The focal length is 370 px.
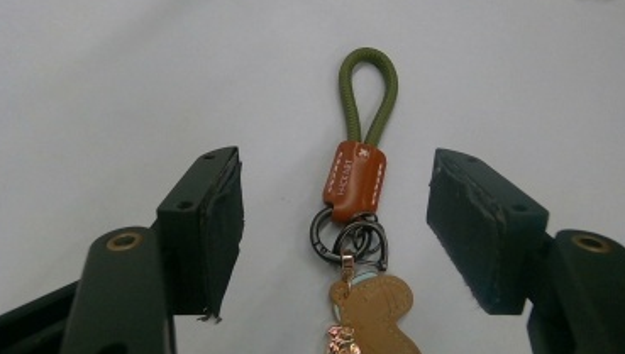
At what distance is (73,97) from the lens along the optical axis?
7.20 inches

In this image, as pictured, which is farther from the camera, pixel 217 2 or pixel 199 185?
pixel 217 2

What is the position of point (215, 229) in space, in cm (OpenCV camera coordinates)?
(-2.2, 1.2, 8.3)

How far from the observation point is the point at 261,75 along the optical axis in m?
0.201

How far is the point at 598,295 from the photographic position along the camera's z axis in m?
0.059

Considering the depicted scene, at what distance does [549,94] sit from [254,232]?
0.630ft

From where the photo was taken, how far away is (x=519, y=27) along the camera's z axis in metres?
0.237

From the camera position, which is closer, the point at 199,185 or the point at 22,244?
the point at 199,185

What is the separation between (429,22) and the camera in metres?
0.230

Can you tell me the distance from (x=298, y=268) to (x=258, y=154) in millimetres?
59

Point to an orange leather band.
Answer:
[356,180]

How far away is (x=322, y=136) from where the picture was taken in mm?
191

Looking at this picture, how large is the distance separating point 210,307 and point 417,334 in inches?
4.43

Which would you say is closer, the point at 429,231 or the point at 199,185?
the point at 199,185

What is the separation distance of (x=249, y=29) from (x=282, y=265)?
135 millimetres

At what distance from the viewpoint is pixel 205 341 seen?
0.149 metres

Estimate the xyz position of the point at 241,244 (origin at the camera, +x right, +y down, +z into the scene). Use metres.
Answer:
(-0.032, 0.031, 0.166)

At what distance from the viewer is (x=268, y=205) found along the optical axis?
174 mm

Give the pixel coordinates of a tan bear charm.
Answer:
(378, 337)
